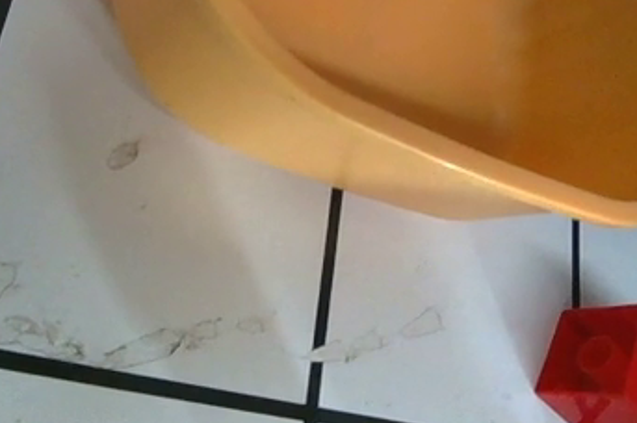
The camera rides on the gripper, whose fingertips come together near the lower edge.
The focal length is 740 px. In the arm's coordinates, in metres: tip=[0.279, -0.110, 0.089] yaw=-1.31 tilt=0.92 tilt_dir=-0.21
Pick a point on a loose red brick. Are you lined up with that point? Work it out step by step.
Loose red brick: pixel (623, 362)
Going straight down, the gripper lands at: (81, 401)
Offset right in the picture ≈ 0.147 m
Offset up in the picture ≈ 0.011 m
Picture right, in the arm's axes = (cos(yaw), sin(yaw)) = (cos(-1.31), sin(-1.31)) = (0.258, -0.966)
Picture up, in the arm's axes = (-sin(yaw), cos(yaw)) = (0.966, 0.258)
Move = offset right · picture right + offset up · picture up = 0.147 · (0.258, -0.966) + 0.011 · (0.966, 0.258) = (0.049, -0.139) m
Goal = tip + move = (0.279, -0.110) + (0.049, -0.139) = (0.328, -0.249) m
Distance to move = √(0.049² + (-0.139)²) = 0.147 m
Lined up (within 0.02 m)? 0.147 ≥ 0.02, so no
